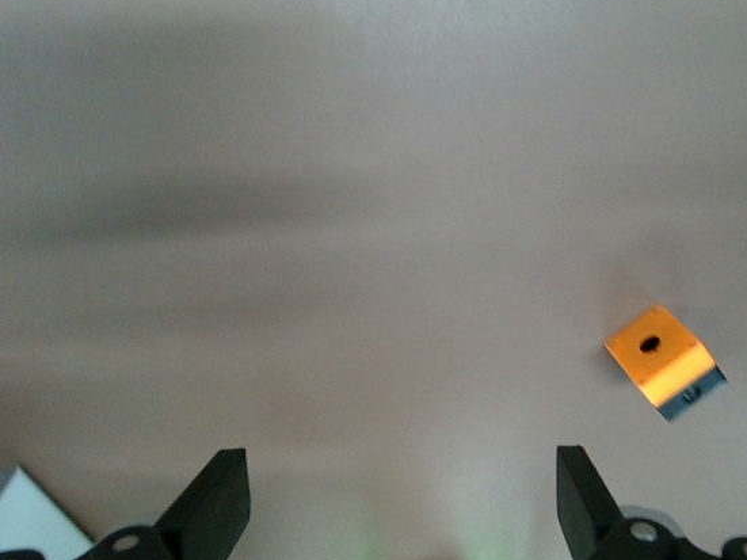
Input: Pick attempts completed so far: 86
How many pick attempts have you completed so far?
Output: 86 pick attempts
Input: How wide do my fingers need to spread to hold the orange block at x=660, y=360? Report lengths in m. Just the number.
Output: 0.096
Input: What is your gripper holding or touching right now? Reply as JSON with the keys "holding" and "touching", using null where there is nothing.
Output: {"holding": null, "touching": null}
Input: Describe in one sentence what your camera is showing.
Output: A small orange and dark grey block-like object with a dark hole in it lies on a plain greyish surface, with two black gripper fingers at the bottom of the view and a pale, flat-looking object in the lower left corner.
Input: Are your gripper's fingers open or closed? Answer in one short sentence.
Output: The fingers are open, with a wide gap between them.
